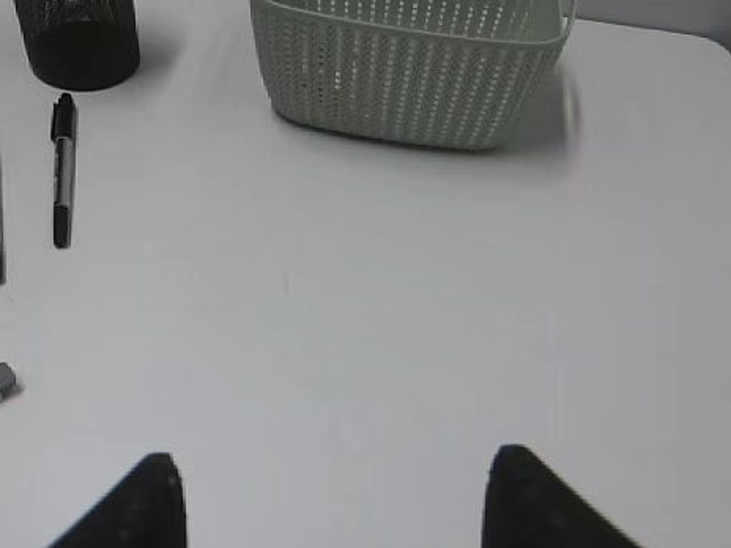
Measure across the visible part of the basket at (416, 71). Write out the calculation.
True span ≈ 17.9 cm
Edge pixels: (262, 74), (547, 74)
Span in the image = 547 - 262 = 285 px
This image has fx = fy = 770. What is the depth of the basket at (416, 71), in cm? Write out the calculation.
Distance = focal length * true span / span in the image = 770 * 17.9 / 285 = 48.4 cm
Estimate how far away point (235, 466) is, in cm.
36.6
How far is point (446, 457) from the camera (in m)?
0.38
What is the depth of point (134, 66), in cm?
54.4
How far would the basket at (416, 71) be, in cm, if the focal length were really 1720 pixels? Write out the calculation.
Distance = focal length * true span / span in the image = 1720 * 17.9 / 285 = 108.0 cm
